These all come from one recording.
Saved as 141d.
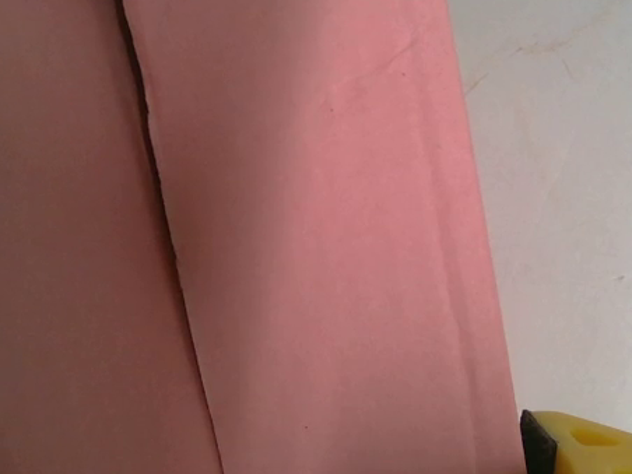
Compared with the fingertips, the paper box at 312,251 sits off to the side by 1.0 cm left.
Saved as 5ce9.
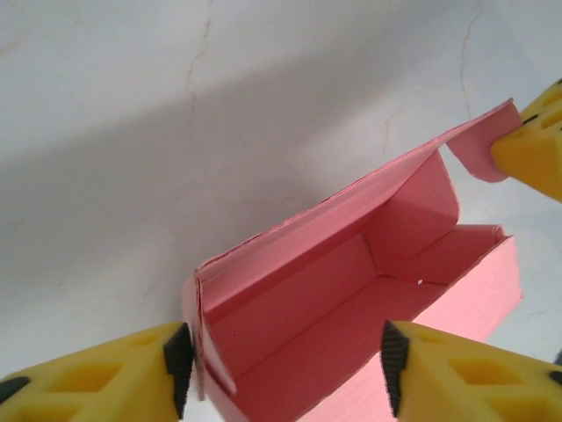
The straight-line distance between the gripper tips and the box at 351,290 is 16.4 cm.
